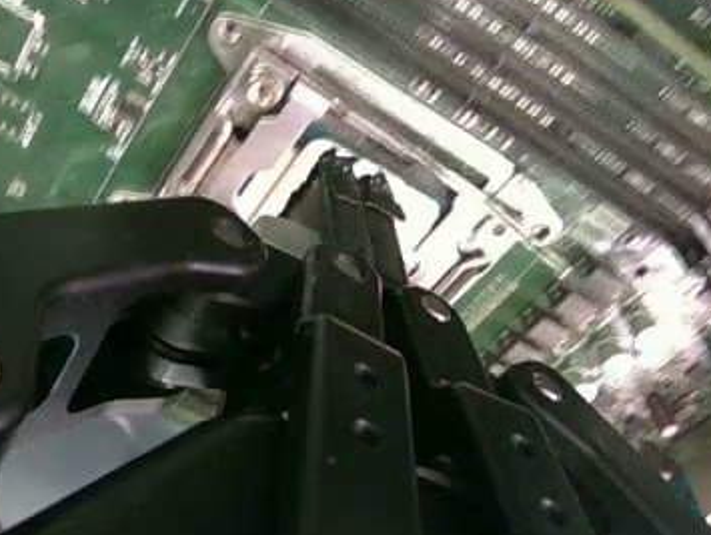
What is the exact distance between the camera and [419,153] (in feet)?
0.637

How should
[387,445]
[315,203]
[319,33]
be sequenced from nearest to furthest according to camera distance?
[387,445] → [315,203] → [319,33]

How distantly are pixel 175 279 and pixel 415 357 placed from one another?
35mm

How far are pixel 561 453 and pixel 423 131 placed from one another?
0.100 meters

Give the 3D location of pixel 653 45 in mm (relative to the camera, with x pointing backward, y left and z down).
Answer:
(-182, -66, -50)

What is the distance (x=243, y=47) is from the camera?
0.585 feet

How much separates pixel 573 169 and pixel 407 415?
0.127 metres

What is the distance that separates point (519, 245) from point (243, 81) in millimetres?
85

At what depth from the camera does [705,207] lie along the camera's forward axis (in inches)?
8.01

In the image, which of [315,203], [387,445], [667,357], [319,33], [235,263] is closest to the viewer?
[387,445]

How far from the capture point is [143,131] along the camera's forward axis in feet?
0.629

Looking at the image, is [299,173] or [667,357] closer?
[299,173]

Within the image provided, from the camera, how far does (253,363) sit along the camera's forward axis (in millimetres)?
111

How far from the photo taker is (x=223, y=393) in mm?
112

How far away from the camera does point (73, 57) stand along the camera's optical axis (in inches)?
7.09

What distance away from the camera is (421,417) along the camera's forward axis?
4.17 inches

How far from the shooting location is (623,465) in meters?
0.110

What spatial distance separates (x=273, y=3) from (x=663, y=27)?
86 mm

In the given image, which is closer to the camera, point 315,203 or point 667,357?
point 315,203

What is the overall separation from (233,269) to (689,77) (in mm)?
131

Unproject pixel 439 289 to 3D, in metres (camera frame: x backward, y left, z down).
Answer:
(-0.216, -0.022, 0.006)

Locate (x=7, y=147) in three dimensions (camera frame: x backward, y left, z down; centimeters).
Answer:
(-19.3, 8.8, -3.0)
